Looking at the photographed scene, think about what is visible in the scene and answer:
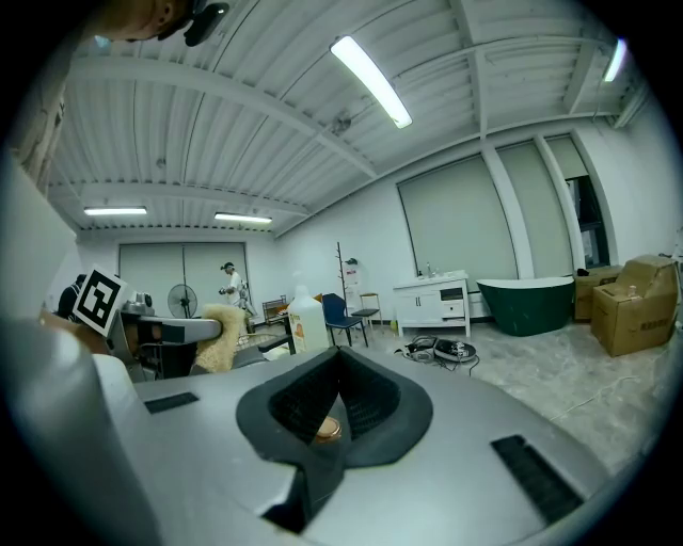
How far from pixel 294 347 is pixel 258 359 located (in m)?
0.27

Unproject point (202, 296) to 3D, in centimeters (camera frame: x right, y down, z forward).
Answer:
(-362.1, 70.3, 341.3)

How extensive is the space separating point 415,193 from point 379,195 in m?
0.68

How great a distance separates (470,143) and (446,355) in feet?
10.09

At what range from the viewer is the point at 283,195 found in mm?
3087

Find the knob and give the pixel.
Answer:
(328, 430)

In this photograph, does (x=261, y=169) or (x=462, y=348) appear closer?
(x=462, y=348)

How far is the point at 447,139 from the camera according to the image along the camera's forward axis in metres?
1.76

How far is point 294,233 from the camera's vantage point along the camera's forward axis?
4.55m

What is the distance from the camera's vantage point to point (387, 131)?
1.81 meters

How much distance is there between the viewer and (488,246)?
1897mm

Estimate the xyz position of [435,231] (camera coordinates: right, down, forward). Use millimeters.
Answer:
(1546, -624, 2371)

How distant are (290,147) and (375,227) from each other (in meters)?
1.96

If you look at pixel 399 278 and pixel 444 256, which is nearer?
pixel 444 256

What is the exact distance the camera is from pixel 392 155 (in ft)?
7.60

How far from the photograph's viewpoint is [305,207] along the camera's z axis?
375.8 centimetres

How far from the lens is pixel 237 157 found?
1760 mm

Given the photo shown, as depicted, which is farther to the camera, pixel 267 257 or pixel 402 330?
pixel 267 257
